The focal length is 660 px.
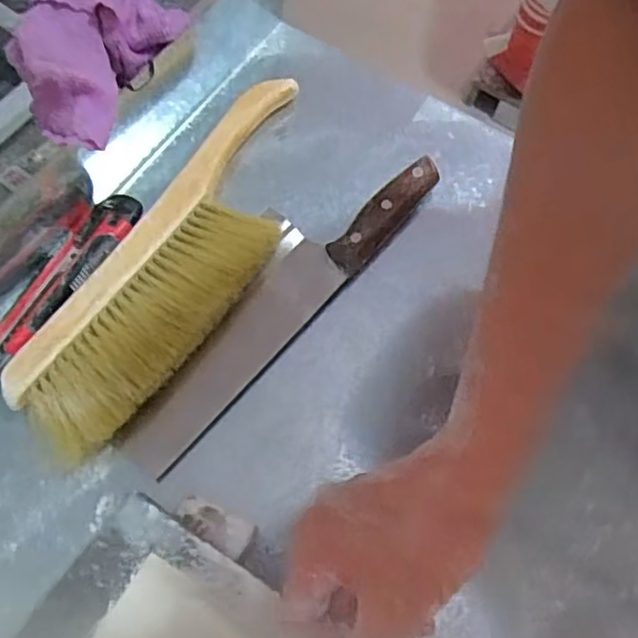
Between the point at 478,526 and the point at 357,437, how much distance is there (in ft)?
0.592

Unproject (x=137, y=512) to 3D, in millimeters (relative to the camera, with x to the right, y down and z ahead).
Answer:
(-107, 115, 392)

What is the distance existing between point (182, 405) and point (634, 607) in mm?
327

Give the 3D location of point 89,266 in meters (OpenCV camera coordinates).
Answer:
(-0.169, -0.039, 0.486)

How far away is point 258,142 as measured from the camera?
1.849ft

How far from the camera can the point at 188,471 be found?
0.447 m

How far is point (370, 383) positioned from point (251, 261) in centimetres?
12.4

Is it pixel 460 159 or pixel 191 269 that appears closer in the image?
pixel 191 269

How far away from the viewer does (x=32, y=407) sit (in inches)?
17.07

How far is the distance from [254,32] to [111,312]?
1.020 ft

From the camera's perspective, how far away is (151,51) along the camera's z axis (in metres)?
0.472

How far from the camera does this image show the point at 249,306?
0.491m

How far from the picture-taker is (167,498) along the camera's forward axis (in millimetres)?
442

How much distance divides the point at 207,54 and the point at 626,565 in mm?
522

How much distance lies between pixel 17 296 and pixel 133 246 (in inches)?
3.63

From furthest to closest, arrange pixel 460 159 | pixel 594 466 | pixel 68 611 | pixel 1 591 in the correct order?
1. pixel 460 159
2. pixel 594 466
3. pixel 1 591
4. pixel 68 611

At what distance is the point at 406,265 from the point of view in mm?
531

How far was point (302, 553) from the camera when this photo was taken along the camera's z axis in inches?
12.73

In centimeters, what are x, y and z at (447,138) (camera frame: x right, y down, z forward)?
(11.4, -15.9, 58.3)

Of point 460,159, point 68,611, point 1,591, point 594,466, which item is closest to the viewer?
point 68,611

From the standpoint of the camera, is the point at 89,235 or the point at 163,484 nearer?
the point at 163,484

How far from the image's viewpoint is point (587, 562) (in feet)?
1.446

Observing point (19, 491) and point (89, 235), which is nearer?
point (19, 491)
